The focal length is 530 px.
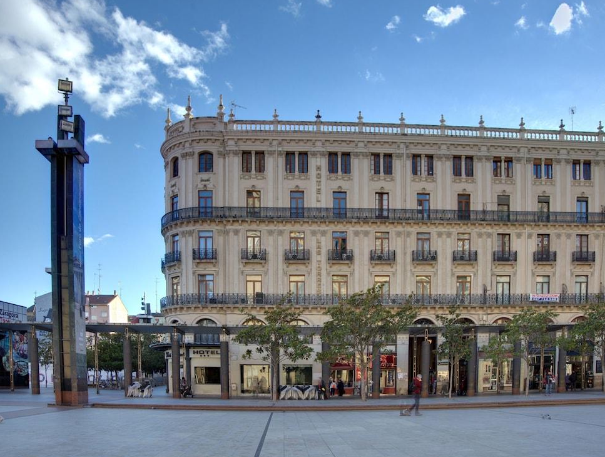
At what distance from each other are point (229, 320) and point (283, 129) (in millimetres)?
16142

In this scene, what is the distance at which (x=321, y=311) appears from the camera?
42.2 meters

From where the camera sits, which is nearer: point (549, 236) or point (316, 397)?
point (316, 397)

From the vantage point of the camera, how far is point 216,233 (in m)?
42.4

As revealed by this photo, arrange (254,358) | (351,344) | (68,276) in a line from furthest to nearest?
1. (254,358)
2. (351,344)
3. (68,276)

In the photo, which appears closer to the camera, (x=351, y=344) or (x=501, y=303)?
(x=351, y=344)

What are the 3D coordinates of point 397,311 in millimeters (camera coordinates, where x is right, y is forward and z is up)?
(7025, 39121, -6125)

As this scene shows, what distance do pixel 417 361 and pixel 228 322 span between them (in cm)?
1666

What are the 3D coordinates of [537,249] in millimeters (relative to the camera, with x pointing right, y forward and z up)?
(19810, 44646, -1765)

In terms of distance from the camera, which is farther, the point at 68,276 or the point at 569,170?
the point at 569,170

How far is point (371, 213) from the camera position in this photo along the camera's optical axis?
4337cm

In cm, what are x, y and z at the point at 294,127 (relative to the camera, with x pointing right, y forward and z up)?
(-63, 4403, 840)

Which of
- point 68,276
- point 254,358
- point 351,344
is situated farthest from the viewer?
point 254,358

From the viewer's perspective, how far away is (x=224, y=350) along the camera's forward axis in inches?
1467

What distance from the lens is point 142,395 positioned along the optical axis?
35703 millimetres

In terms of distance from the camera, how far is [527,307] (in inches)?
1703

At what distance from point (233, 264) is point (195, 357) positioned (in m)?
8.00

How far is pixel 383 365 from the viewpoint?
42.8 m

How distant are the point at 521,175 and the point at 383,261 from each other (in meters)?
14.2

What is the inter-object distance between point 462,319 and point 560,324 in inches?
283

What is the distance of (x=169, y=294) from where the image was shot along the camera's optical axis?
44.4m

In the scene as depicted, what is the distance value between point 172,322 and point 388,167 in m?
21.8

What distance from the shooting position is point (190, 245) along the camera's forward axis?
4250cm
